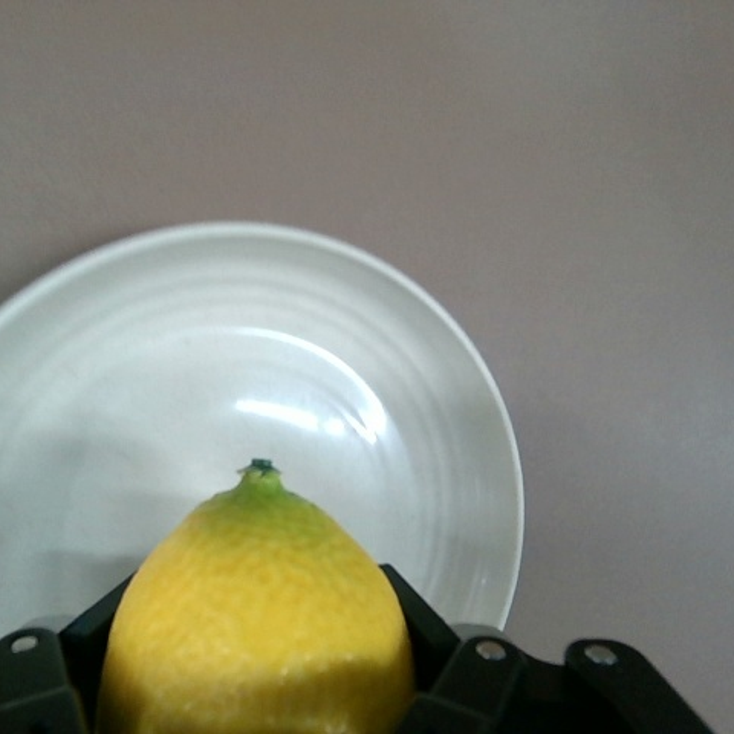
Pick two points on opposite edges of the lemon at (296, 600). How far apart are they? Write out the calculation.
Physical size: about 5.3 cm
Edges: (121, 600), (396, 600)
Size in the image = 396 - 121 = 275 px
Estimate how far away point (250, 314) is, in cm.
18.0
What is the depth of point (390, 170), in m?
0.210
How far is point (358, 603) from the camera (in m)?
0.108
